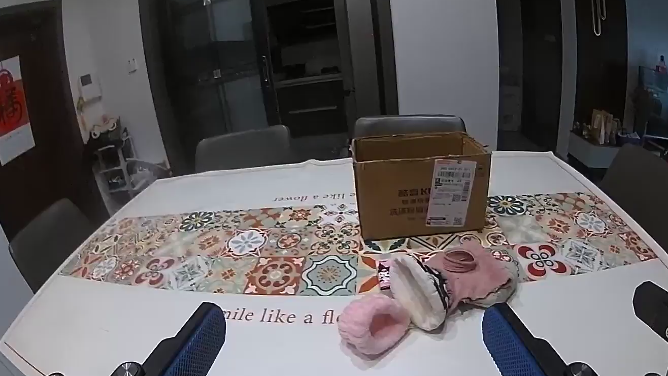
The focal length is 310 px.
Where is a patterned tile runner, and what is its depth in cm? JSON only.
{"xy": [310, 250], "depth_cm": 56.1}
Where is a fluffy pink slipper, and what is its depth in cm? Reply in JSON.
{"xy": [372, 321], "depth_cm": 34.5}
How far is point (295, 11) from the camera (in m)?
3.136
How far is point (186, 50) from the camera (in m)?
1.610
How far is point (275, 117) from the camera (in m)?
1.814
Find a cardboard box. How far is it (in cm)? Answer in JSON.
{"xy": [398, 170], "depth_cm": 49.2}
